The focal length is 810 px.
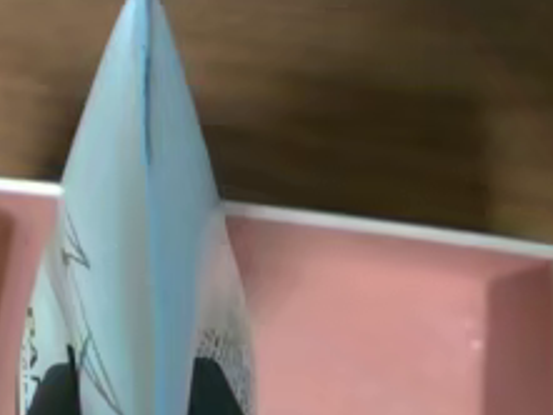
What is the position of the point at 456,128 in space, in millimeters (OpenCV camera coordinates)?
(70, -32, 337)

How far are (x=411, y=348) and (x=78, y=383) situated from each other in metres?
0.249

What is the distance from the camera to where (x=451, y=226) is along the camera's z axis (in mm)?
330

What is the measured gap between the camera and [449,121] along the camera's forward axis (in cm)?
33.7

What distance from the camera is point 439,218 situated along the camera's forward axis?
33.0 cm

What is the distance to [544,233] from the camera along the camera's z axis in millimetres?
330

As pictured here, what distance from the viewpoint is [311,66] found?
1.116 ft

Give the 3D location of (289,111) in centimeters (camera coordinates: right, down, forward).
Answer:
(0.4, -4.0, 33.6)

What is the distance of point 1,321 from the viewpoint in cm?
30.9

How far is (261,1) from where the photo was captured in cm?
34.4

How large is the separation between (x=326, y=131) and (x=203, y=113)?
0.165ft

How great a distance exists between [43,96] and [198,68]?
0.068 m

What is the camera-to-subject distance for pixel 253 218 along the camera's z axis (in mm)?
251

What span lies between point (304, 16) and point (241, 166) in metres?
0.070

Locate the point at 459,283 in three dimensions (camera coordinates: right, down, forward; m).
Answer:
(0.066, 0.028, 0.324)

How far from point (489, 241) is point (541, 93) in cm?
12.1

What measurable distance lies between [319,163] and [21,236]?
0.402ft

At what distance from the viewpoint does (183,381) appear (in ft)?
0.268
